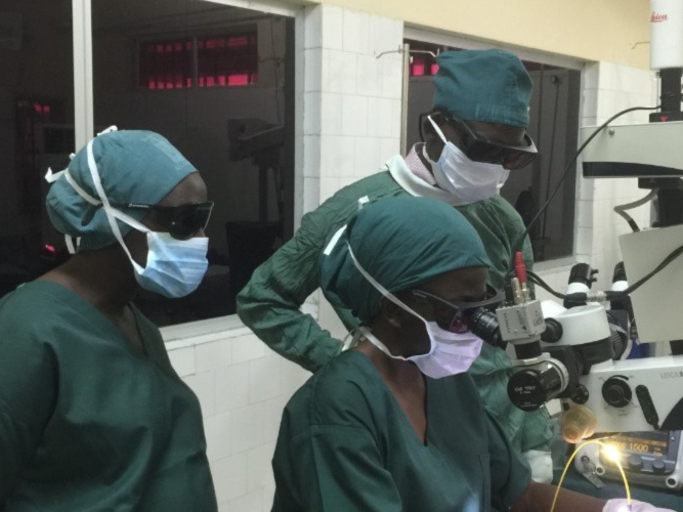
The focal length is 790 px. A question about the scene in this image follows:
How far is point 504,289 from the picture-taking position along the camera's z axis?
1.54 metres

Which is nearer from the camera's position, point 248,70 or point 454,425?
point 454,425

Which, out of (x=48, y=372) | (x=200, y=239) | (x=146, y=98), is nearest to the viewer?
(x=48, y=372)

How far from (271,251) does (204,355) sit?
19.9 inches

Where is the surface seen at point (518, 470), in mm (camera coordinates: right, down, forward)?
(326, 394, 1443)

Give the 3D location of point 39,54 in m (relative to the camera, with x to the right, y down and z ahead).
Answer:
(-0.84, -0.56, 2.23)

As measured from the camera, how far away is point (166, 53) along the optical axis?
102 inches

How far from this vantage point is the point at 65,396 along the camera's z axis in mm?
1157

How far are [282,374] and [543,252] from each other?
207cm

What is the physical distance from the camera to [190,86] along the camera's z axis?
8.78 feet

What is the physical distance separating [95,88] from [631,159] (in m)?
1.59

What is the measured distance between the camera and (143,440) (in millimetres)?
1224

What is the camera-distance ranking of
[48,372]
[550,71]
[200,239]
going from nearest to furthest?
1. [48,372]
2. [200,239]
3. [550,71]

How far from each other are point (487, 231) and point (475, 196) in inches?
4.0

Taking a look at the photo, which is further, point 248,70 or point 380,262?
point 248,70

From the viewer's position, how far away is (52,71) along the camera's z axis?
89.0 inches

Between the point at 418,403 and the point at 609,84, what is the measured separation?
3581 millimetres

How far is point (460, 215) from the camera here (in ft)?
4.27

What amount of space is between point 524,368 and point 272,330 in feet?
2.19

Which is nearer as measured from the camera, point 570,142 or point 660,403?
point 660,403

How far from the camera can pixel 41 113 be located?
2.23 m

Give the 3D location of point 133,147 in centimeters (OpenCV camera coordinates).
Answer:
(-34, -18, 130)

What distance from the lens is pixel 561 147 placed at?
4367 millimetres
